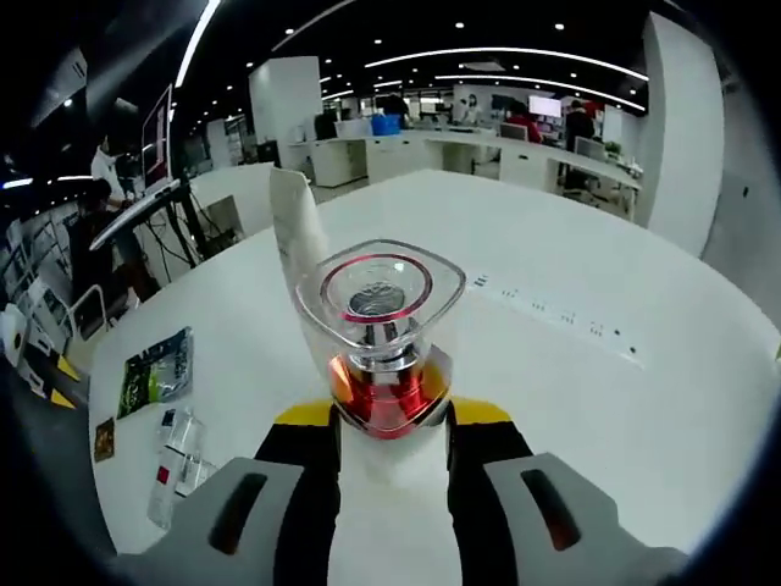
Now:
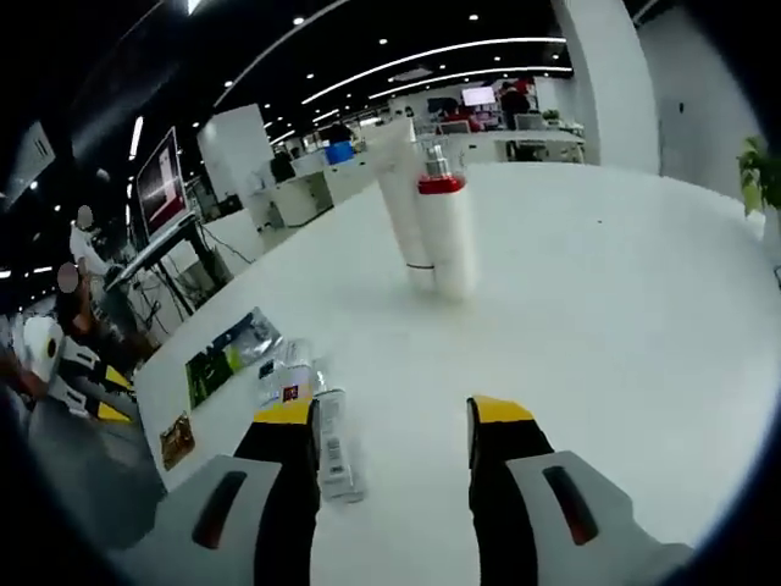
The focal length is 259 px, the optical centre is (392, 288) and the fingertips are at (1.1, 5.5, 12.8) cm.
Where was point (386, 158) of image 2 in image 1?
[280, 212]
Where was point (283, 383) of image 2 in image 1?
[163, 457]
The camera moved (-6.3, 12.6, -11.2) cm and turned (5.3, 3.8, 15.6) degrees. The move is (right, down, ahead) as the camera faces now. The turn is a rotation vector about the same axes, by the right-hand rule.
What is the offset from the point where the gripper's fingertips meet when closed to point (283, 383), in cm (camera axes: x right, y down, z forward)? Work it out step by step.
In image 1: (163, 457)
Lens distortion: too large to triangulate
Depth by eye: about 19.3 cm
Right of the camera: about -9.1 cm
Down from the camera: about 8.0 cm
Offset = (right, down, depth) - fingertips = (-9.1, 8.0, 19.3) - (1.1, 5.5, 12.8) = (-10.2, 2.5, 6.5) cm
Between the fingers? no
